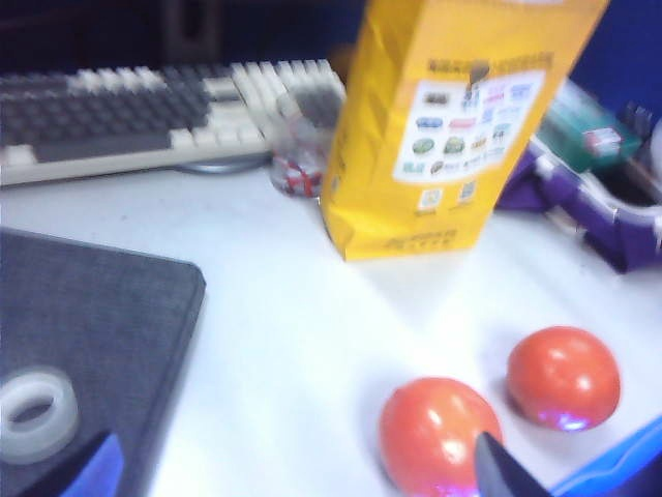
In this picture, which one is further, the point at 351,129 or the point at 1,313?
the point at 351,129

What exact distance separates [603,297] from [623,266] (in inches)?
2.19

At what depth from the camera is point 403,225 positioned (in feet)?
1.384

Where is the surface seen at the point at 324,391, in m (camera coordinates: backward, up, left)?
(-0.351, -0.106, 0.012)

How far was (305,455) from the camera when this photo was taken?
31.5 cm

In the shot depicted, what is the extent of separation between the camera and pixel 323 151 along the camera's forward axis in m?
0.478

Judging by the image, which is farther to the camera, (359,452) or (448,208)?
(448,208)

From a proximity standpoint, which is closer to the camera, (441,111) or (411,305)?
(441,111)

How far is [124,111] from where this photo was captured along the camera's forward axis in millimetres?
487

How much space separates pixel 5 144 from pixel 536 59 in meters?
0.456

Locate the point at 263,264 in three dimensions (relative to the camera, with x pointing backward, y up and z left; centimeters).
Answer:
(-43.1, -1.4, 7.0)

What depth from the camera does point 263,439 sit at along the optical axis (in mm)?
317

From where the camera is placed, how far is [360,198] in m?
0.406

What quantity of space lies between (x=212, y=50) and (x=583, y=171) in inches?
18.09

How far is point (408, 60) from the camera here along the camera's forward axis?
0.304m

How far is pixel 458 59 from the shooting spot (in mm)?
310

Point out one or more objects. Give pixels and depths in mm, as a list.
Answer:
- paler orange (440,435): 269 mm
- bag (444,125): 348 mm
